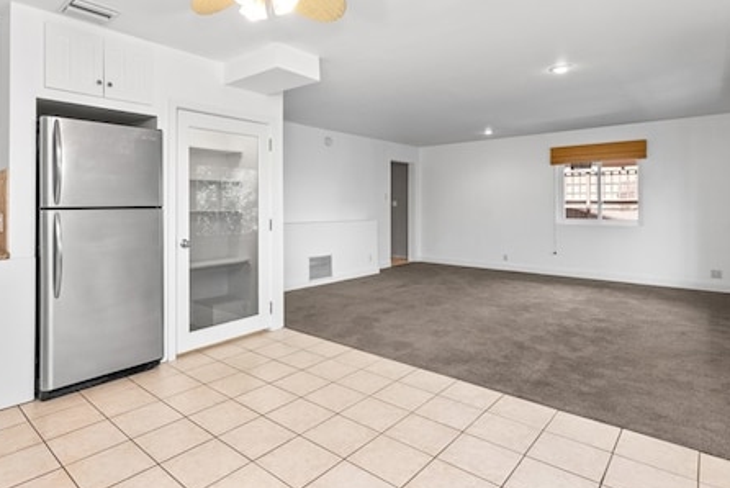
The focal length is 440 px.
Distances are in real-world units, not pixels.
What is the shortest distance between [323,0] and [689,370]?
339 cm

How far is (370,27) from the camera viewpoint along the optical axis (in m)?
2.70

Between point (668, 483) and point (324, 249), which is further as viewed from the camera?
point (324, 249)

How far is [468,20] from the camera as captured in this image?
2.69 metres

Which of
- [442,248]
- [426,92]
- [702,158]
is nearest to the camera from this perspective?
[426,92]

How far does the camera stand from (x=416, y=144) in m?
8.08

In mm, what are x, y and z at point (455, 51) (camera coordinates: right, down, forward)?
(667, -1453, 3246)

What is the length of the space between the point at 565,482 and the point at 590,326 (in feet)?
8.72

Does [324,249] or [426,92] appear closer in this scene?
[426,92]

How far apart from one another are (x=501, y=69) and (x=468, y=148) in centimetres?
417

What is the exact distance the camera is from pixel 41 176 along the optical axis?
2332mm

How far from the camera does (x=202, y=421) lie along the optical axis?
233 cm

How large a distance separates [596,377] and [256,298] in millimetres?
2554

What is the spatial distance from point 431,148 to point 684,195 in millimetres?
3801

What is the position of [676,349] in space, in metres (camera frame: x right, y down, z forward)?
(2.38, 0.79, 3.77)

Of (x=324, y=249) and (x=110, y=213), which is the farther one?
(x=324, y=249)

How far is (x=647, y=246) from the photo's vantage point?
6.50 metres

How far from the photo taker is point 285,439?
2.21m

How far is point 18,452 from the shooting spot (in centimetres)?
196

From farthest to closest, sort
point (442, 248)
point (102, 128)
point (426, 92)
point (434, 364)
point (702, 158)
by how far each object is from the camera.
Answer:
1. point (442, 248)
2. point (702, 158)
3. point (426, 92)
4. point (434, 364)
5. point (102, 128)

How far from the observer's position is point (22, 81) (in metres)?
2.24

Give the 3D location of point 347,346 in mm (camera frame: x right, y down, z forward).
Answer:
(-162, 807, 3620)

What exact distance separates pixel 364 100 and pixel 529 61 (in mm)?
1733
